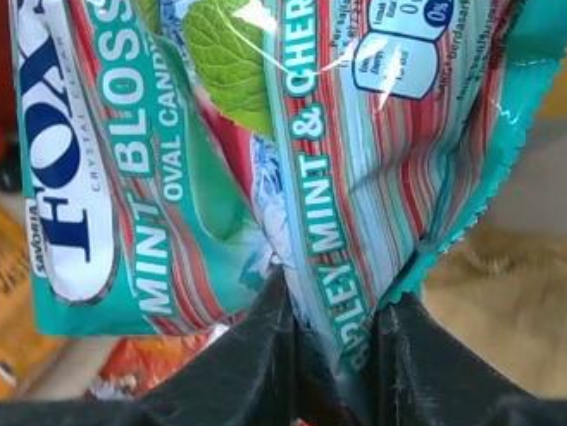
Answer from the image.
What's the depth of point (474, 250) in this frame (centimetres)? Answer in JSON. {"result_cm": 46.7}
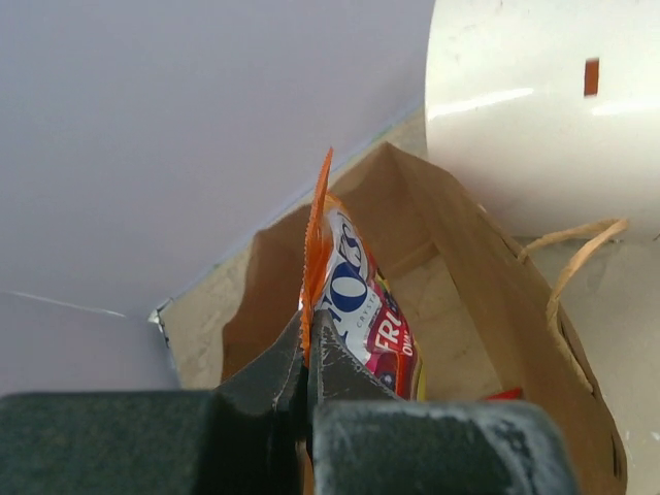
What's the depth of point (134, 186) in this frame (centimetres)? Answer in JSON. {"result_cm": 49.3}
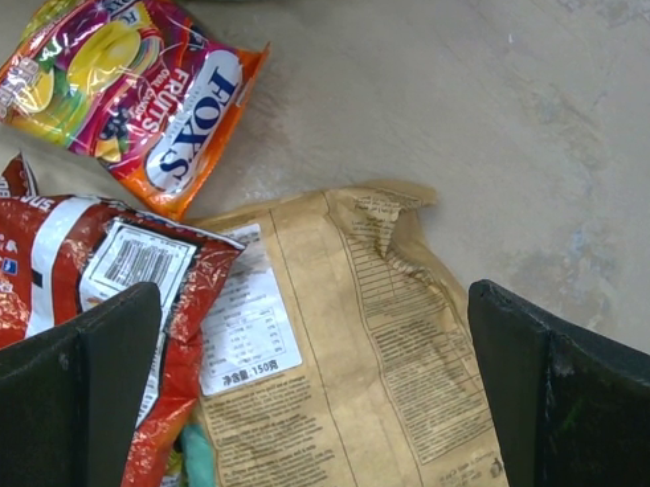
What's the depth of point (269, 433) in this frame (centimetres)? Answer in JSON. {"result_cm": 28.6}
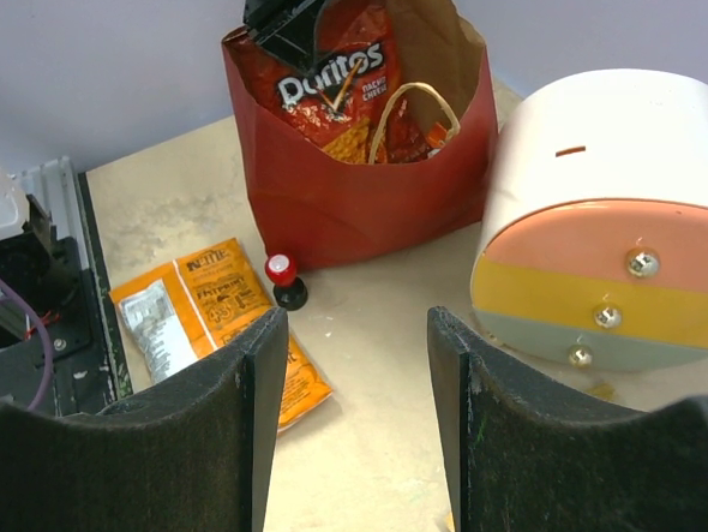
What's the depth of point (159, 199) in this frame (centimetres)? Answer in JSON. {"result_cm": 73.1}
